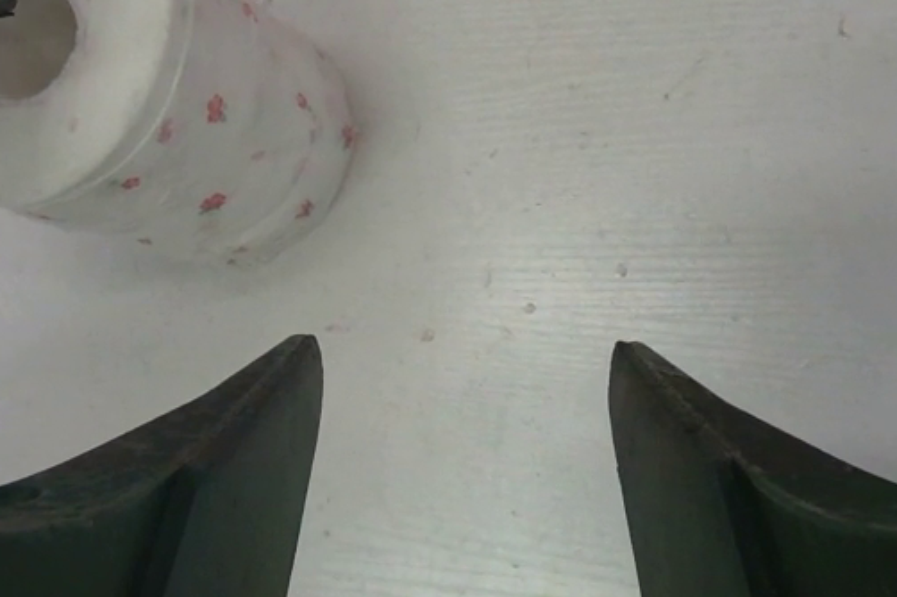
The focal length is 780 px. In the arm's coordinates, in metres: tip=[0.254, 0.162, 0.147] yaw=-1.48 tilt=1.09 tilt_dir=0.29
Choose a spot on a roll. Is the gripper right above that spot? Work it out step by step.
Roll: at (129, 113)
Going straight down, the gripper lands at: (606, 376)
Gap right in the picture ≈ -0.118 m
Gap up in the picture ≈ 0.076 m
Picture right, in the arm's axes = (cos(yaw), sin(yaw)) = (cos(-1.48), sin(-1.48)) = (0.091, -0.996)
Picture up, in the arm's axes = (-sin(yaw), cos(yaw)) = (0.996, 0.091)
Move = gap right * picture right + gap up * picture up = -0.118 * (0.091, -0.996) + 0.076 * (0.996, 0.091) = (0.065, 0.124) m
New position = tip + move = (0.254, 0.162) + (0.065, 0.124) = (0.319, 0.286) m
Distance to move = sqrt(0.065^2 + 0.124^2) = 0.140 m
Lined up (within 0.02 m)? 0.140 >= 0.02, so no
